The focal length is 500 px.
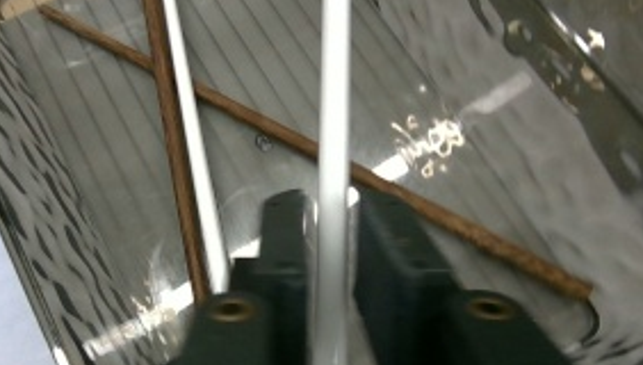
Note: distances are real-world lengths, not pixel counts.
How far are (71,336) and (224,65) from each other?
13.1cm

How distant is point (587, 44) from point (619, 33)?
1.5 cm

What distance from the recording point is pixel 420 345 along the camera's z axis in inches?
2.99

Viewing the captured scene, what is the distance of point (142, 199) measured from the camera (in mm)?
193

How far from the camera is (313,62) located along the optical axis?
0.21 metres

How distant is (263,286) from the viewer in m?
0.08

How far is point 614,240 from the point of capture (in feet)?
0.65

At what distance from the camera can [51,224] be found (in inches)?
5.71

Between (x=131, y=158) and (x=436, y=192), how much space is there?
0.12 meters

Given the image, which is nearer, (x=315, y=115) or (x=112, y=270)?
(x=112, y=270)

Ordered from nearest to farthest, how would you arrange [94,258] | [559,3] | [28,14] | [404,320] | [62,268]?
[404,320] → [62,268] → [94,258] → [559,3] → [28,14]

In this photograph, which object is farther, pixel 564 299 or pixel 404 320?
pixel 564 299

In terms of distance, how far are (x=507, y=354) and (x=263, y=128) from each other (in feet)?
0.49

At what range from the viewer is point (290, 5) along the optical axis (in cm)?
22.2

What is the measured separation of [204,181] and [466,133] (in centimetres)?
10.7

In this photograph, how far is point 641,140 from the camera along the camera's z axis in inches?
7.36

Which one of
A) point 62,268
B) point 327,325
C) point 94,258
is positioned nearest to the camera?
point 327,325

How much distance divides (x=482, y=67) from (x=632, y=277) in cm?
10.1

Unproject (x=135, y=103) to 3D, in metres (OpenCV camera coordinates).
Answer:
(-0.078, -0.033, 0.205)

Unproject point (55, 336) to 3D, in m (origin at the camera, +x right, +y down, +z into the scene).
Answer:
(-0.062, 0.036, 0.109)

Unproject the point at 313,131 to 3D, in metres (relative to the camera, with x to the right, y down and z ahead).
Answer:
(-0.004, -0.021, 0.204)

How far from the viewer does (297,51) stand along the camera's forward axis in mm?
215

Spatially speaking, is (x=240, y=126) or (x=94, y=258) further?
(x=240, y=126)
